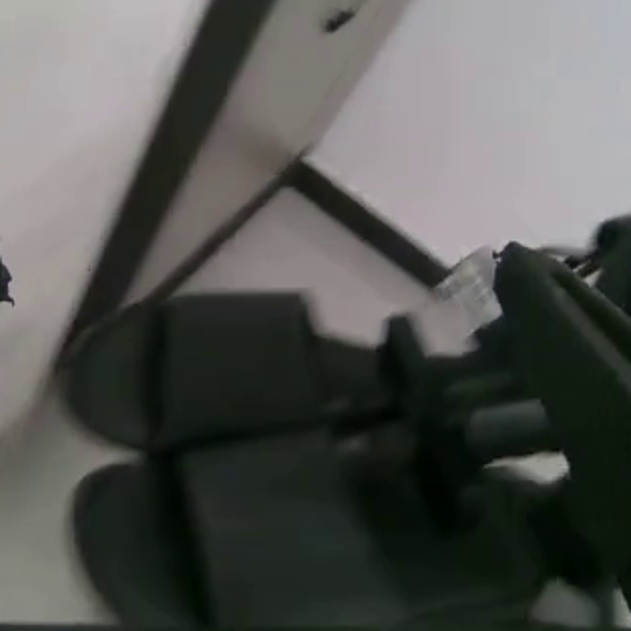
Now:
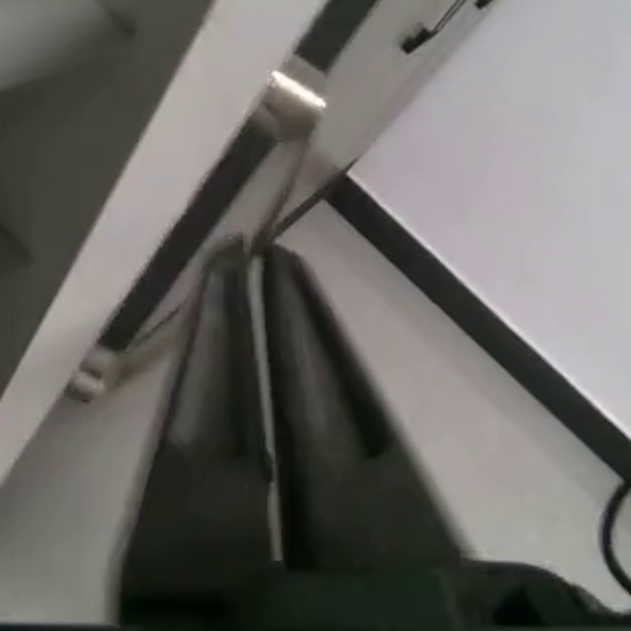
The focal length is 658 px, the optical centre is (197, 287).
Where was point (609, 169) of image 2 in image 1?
[550, 129]
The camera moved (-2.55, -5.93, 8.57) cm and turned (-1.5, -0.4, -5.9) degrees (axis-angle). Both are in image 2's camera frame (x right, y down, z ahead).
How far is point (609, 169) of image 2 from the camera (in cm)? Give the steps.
Match in image 1: (550, 129)
Lens distortion: too large to triangulate
Depth by eye ≈ 129.5 cm
